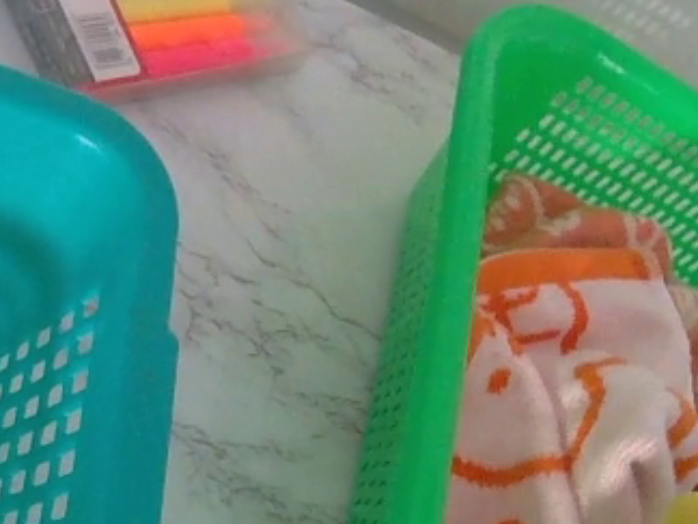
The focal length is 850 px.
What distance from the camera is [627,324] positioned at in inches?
14.46

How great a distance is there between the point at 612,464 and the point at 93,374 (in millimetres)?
204

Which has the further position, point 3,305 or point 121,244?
point 3,305

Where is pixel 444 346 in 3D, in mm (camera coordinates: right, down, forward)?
(29, 26, 271)

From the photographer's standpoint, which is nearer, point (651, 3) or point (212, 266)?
point (212, 266)

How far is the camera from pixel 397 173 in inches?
17.14

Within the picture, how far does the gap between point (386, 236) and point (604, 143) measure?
4.47 inches

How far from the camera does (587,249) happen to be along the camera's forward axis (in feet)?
1.263

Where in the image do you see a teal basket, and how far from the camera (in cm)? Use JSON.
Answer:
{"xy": [74, 186], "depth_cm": 22.0}

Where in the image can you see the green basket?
(388, 466)

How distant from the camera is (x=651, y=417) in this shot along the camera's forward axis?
33.4 cm

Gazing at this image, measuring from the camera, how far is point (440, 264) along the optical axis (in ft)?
0.954

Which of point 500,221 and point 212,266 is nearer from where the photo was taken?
point 212,266

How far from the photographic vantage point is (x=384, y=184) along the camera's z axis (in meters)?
0.427

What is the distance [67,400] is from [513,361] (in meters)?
0.179

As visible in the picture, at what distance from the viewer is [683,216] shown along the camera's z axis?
458mm

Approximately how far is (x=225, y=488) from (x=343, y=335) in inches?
3.62

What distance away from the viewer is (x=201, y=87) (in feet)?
1.277

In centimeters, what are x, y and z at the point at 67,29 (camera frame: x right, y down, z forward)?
(-11.6, -9.7, 33.8)
